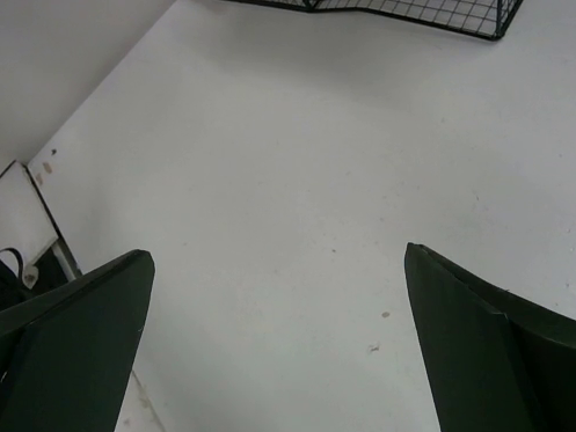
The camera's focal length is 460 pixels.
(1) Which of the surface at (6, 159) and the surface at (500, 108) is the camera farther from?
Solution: The more distant is the surface at (6, 159).
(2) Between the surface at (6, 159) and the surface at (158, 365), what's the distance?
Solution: approx 16.9 inches
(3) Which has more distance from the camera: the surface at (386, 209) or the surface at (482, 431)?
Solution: the surface at (386, 209)
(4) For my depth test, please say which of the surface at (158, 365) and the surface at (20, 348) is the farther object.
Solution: The surface at (158, 365).
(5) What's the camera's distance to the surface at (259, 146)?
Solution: Somewhere near 18.7 inches.
